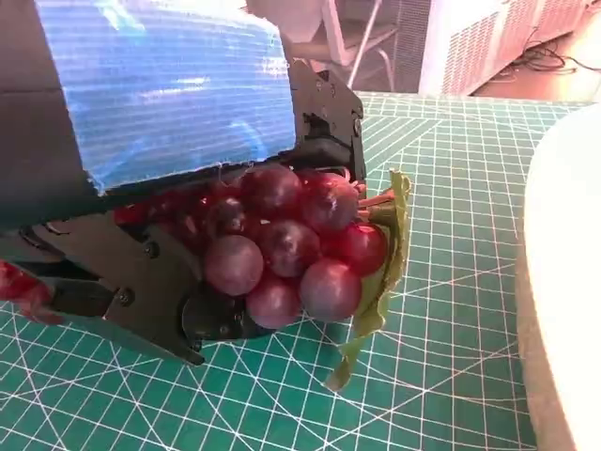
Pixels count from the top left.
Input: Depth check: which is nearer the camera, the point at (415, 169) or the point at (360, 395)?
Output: The point at (360, 395).
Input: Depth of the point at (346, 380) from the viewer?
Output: Roughly 0.132 metres.
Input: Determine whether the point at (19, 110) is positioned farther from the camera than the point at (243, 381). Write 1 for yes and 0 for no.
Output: 0
